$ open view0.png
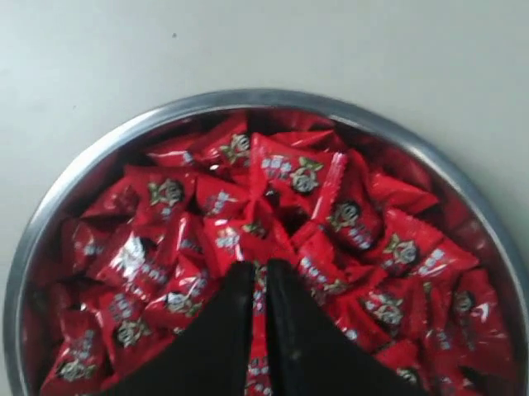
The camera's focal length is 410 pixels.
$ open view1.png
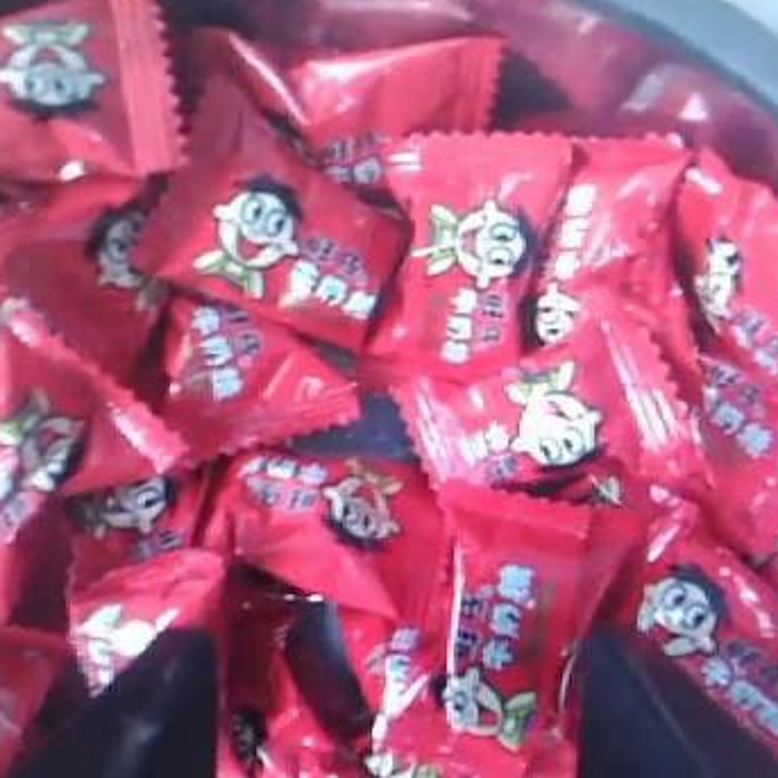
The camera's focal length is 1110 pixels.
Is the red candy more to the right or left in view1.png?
Left.

